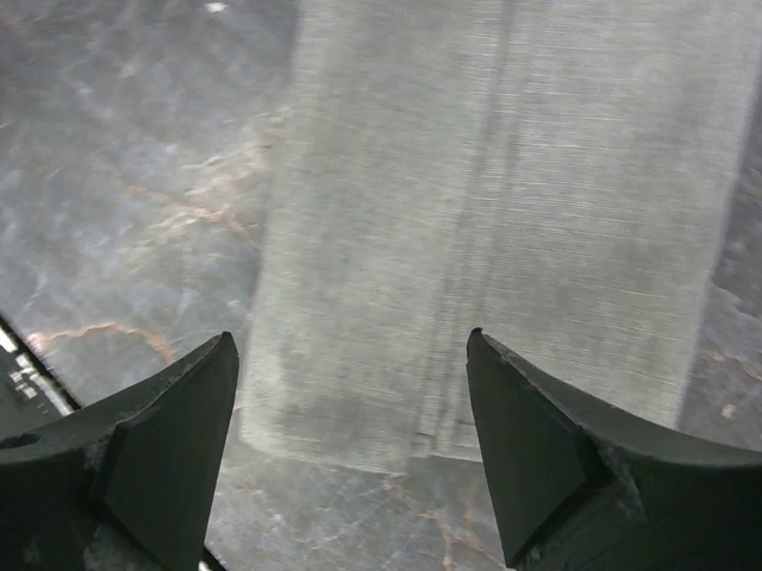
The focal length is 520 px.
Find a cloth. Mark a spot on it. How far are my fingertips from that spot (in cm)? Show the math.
Where the fingertips would meet: at (351, 345), depth ≈ 15.0 cm
Cloth: at (512, 149), depth ≈ 20.4 cm
Ahead = object depth - fingertip depth = 20.4 - 15.0 = 5.4 cm
Right of the fingertips ≈ 6.3 cm
Down from the fingertips ≈ -7.2 cm
Distance = sqrt(ahead^2 + right^2 + down^2) = sqrt(5.4^2 + 6.3^2 + (-7.2)^2) = 11.0 cm
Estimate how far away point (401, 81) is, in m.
0.20
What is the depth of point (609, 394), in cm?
21.8
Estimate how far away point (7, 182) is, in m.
0.22
